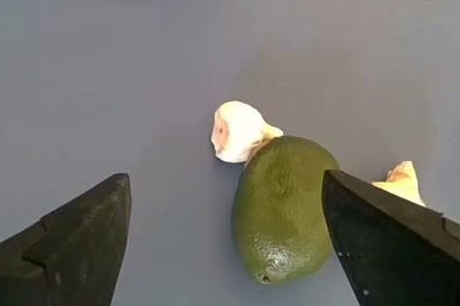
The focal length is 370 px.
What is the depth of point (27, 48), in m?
0.264
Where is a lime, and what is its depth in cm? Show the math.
Location: (281, 207)
Endpoints: (277, 283), (289, 136)
Span in pixels = sqrt((289 - 277)**2 + (283 - 136)**2) = 147 px
Real span ~ 6.6 cm
Distance from the camera = focal length * real span / span in pixels = 370 * 6.6 / 147 = 16.6 cm
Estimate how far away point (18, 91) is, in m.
0.246
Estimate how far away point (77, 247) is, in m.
0.068
